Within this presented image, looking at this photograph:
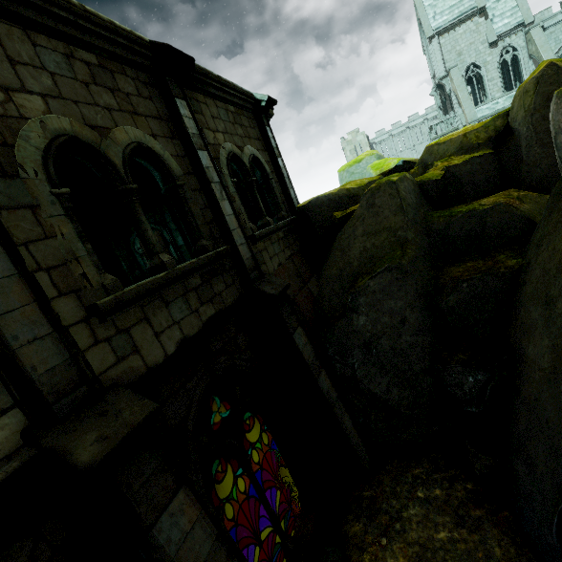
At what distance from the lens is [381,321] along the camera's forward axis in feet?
21.7

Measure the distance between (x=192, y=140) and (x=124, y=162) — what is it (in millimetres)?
1609

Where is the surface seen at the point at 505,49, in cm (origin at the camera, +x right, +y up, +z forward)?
(2279, 2352, 3118)

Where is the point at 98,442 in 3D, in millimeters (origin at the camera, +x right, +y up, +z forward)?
(-1572, -1394, 2648)

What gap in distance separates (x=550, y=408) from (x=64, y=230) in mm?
6424

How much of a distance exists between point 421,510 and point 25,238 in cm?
727

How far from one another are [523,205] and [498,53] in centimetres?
3734

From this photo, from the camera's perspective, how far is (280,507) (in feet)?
23.8

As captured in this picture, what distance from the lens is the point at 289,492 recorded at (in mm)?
7549

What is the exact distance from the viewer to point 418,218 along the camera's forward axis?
272 inches

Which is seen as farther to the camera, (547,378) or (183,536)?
(547,378)

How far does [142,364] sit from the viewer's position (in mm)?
3573

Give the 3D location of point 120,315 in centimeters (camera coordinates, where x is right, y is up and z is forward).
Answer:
(-182, -40, 352)

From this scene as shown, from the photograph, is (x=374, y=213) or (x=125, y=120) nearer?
(x=125, y=120)

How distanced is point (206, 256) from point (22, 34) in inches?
122

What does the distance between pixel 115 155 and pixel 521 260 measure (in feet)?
22.9

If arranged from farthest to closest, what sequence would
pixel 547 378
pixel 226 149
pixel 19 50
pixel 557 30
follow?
pixel 557 30 → pixel 226 149 → pixel 547 378 → pixel 19 50

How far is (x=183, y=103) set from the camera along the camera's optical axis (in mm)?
5545

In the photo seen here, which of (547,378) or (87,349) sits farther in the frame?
(547,378)

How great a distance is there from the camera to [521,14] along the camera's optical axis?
29941 mm

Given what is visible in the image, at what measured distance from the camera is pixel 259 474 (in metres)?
8.51

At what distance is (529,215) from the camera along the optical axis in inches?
242

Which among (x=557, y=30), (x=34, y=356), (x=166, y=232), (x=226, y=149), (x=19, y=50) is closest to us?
(x=34, y=356)
